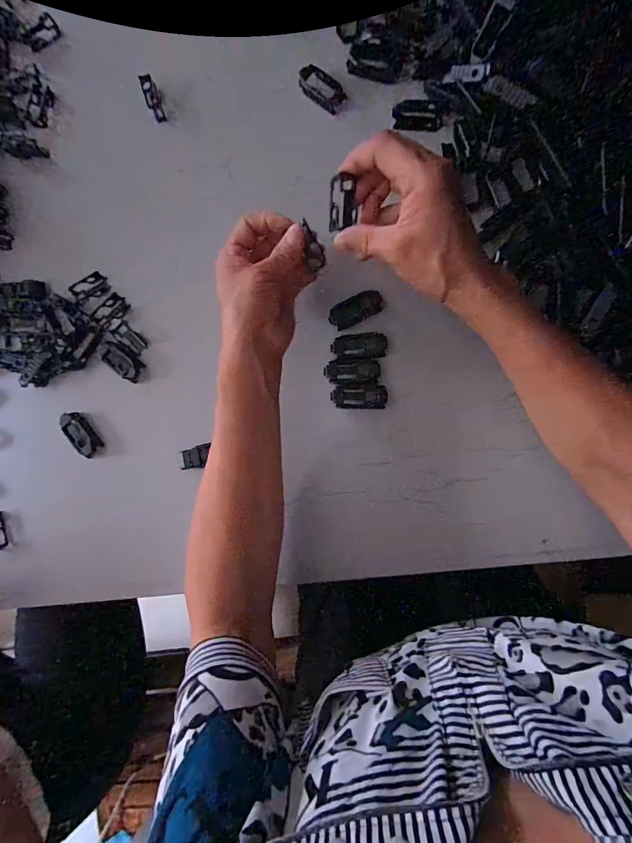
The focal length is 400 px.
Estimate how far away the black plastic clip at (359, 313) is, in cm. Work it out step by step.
Edges: (329, 322), (382, 296)
Real size ≈ 5.4 cm
Size in pixels = √((382 − 329)² + (322 − 296)²) = 59 px
Depth = focal length × real size / size in pixels = 400 × 5.4 / 59 = 36.6 cm
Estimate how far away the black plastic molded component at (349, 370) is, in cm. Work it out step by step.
Edges: (323, 373), (381, 370)
Real size ≈ 5.3 cm
Size in pixels = √((381 − 323)² + (373 − 370)²) = 58 px
Depth = focal length × real size / size in pixels = 400 × 5.3 / 58 = 36.6 cm
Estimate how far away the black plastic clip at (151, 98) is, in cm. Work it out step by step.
Edges: (146, 73), (161, 123)
Real size ≈ 5.3 cm
Size in pixels = √((161 − 146)² + (123 − 73)²) = 52 px
Depth = focal length × real size / size in pixels = 400 × 5.3 / 52 = 40.8 cm
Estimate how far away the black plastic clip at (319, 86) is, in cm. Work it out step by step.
Edges: (298, 72), (343, 105)
Real size ≈ 5.4 cm
Size in pixels = √((343 − 298)² + (105 − 72)²) = 56 px
Depth = focal length × real size / size in pixels = 400 × 5.4 / 56 = 38.6 cm
